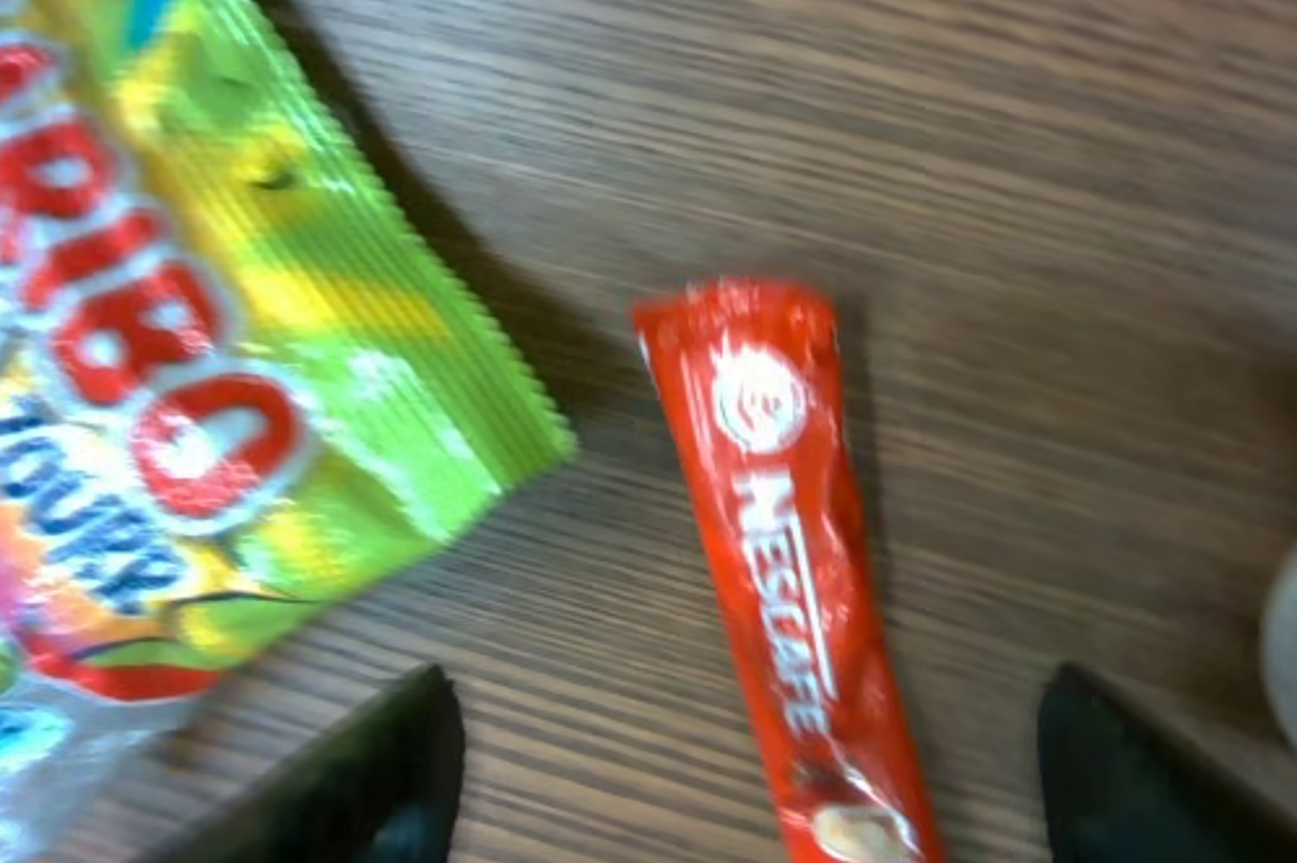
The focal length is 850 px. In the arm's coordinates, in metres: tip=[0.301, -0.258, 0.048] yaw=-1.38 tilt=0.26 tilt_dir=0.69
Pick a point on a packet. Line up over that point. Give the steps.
Packet: at (739, 336)
Where the gripper would land: (791, 552)
Gap right in the image ≈ -0.008 m
Gap up in the image ≈ 0.035 m
Image right, in the arm's axes = (cos(yaw), sin(yaw)) = (cos(-1.38), sin(-1.38)) = (0.190, -0.982)
Image up, in the arm's axes = (-sin(yaw), cos(yaw)) = (0.982, 0.190)
Move = gap right × image right + gap up × image up = -0.008 × (0.190, -0.982) + 0.035 × (0.982, 0.190) = (0.033, 0.015) m
Target = tip + move = (0.301, -0.258) + (0.033, 0.015) = (0.334, -0.243) m
Distance to move = √(0.033² + 0.015²) = 0.036 m
Lined up before the move (within 0.02 m)? 0.036 ≥ 0.02, so no
